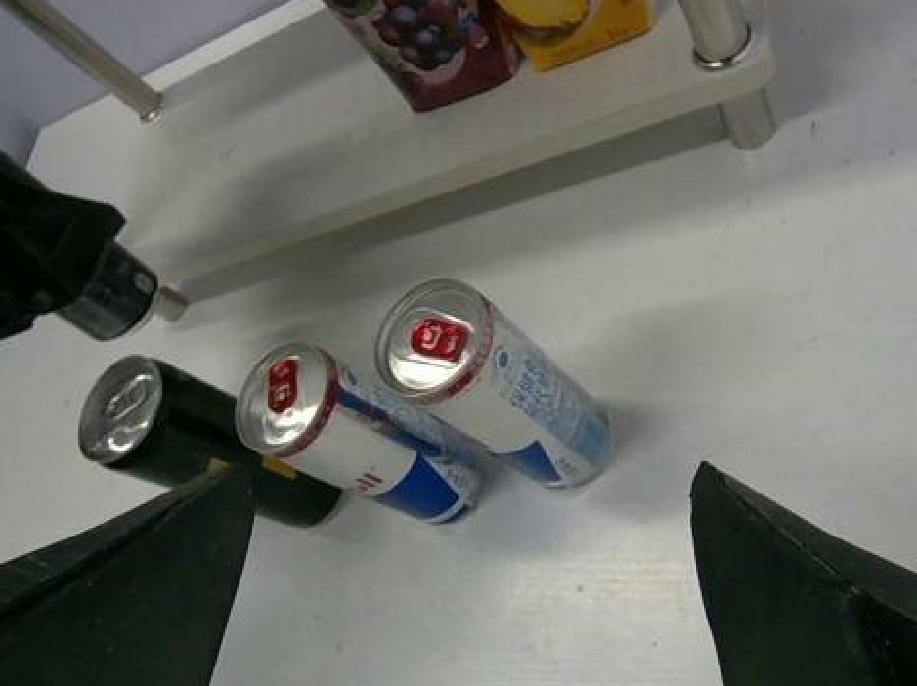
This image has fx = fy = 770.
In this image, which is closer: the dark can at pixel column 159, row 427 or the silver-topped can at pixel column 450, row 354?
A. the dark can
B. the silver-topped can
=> B.
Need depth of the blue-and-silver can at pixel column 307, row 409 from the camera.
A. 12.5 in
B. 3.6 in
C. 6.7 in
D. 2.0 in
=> A.
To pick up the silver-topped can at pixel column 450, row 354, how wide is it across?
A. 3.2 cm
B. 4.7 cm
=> B.
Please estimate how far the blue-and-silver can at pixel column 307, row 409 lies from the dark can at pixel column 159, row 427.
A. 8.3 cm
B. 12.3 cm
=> A.
